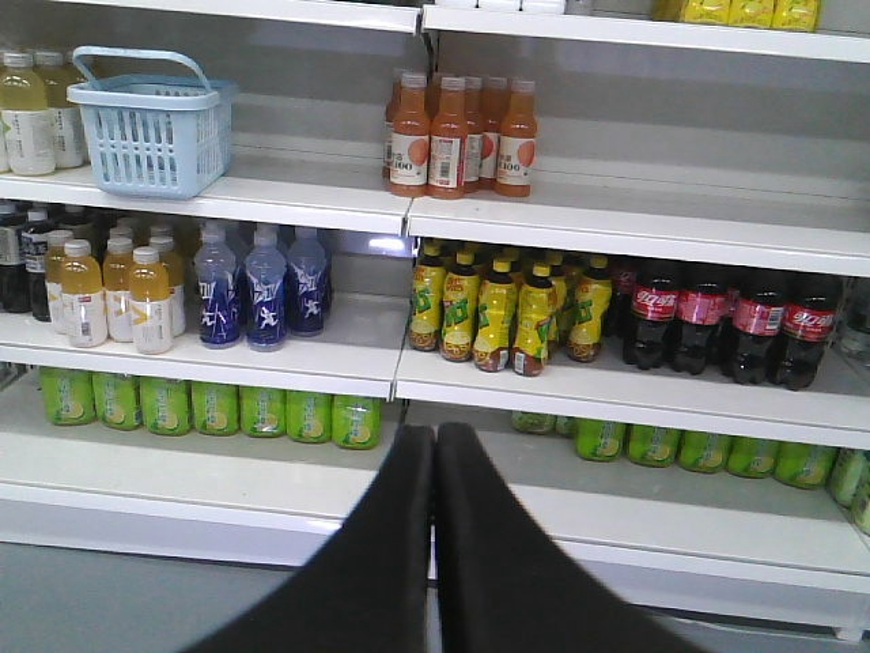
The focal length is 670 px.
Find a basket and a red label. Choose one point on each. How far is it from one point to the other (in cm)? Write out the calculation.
Basket: at (155, 128), depth ≈ 98.0 cm
Red label: at (810, 325), depth ≈ 117.5 cm
Offset in the image plane ≈ 109.7 cm
Depth offset = 117.5 - 98.0 = 19.5 cm
Distance = √(offset in the image plane² + depth offset²) = √(109.7² + 19.5²) = 111.4 cm
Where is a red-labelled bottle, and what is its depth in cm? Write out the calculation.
Pixel: (813, 298)
Edges: (782, 323), (828, 337)
Size in pixels = √((828 - 782)² + (337 - 323)²) = 48 px
Real size ≈ 8.1 cm
Distance from the camera = focal length · real size / size in pixels = 670 · 8.1 / 48 = 113.1 cm
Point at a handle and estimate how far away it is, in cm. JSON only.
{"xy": [86, 51], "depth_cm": 94.5}
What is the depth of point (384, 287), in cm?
148.8
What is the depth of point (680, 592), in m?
1.235
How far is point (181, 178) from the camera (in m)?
1.018
